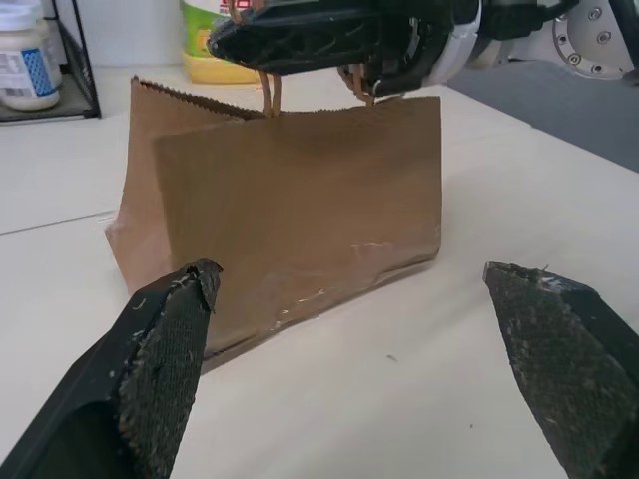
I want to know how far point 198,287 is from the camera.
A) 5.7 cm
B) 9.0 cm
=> B
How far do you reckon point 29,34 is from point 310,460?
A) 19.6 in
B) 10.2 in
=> A
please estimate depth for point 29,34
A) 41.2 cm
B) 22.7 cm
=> A
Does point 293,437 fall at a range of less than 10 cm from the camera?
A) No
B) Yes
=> A
